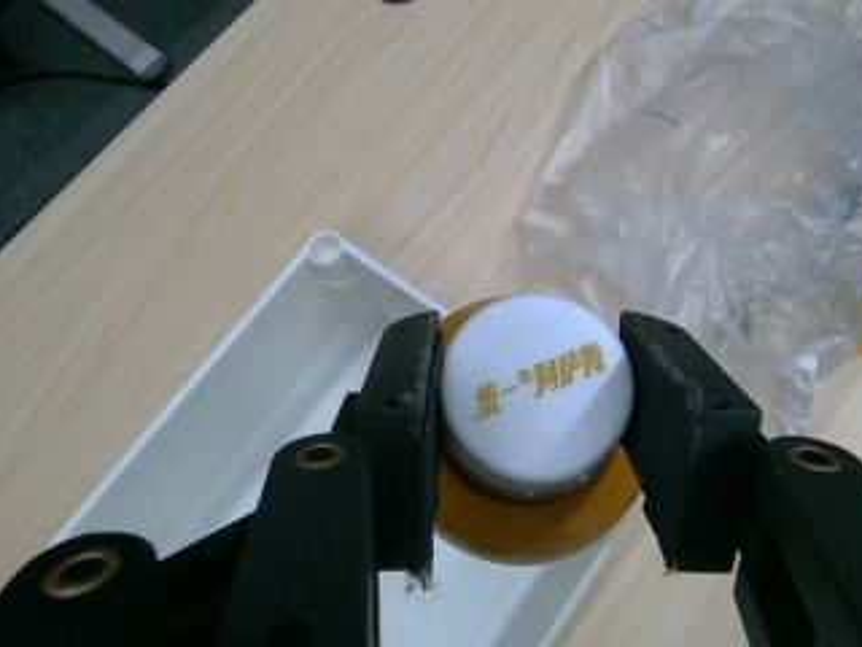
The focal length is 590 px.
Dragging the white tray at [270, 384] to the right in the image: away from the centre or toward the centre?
toward the centre
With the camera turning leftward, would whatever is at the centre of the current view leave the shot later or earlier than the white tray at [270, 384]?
earlier
